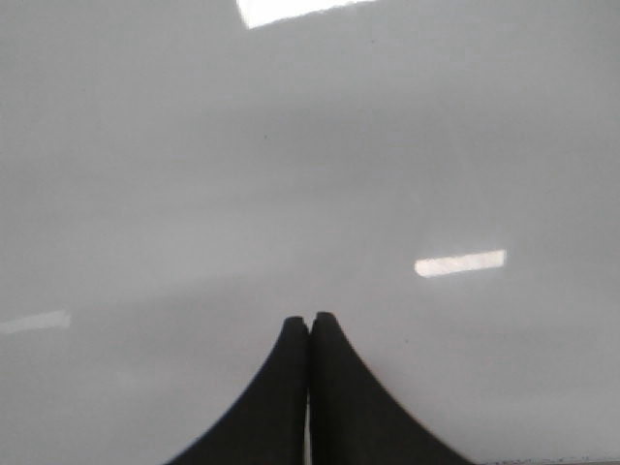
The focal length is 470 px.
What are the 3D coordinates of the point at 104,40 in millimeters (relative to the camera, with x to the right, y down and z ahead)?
(-83, -72, 188)

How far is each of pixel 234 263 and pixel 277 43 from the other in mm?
86

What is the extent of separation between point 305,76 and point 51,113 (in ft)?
0.344

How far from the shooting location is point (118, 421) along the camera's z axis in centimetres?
20.2

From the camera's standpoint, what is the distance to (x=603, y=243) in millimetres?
171

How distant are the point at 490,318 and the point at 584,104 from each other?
0.083 m

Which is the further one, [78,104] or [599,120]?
[78,104]

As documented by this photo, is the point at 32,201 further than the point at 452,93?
Yes

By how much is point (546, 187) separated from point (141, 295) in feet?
0.531

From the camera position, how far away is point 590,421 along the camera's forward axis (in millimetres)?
176

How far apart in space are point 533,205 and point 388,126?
0.060 meters

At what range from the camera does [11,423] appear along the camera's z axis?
0.209 meters

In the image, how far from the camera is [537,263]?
17.4 cm

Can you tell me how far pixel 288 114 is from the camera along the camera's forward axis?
0.594ft

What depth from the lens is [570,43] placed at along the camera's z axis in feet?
0.547

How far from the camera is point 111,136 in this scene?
7.53 inches

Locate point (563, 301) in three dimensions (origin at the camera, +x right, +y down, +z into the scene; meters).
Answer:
(0.091, 0.029, 0.174)

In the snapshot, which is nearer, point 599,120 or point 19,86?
point 599,120

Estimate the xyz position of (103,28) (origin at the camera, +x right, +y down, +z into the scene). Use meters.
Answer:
(-0.083, -0.076, 0.188)

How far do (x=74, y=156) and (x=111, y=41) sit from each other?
4.8 cm

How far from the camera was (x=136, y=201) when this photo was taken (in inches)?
7.57
